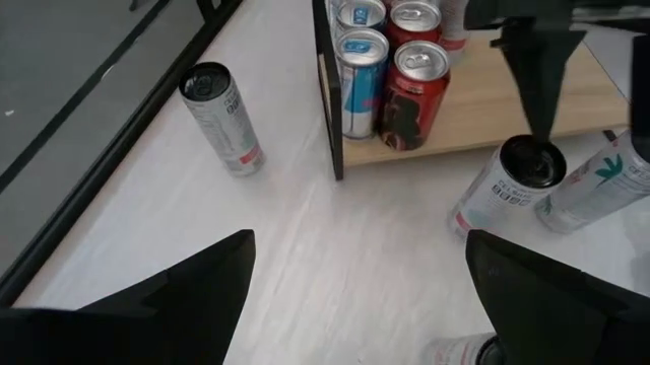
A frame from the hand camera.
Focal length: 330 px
### In this picture, how far from the camera is the spot at (270, 81)?
53.9 centimetres

### What distance is the spot at (64, 101) from the camera at?
165.8 centimetres

### Work out which of the spot at (51, 272) and the spot at (262, 90) is closer to the camera.
the spot at (51, 272)

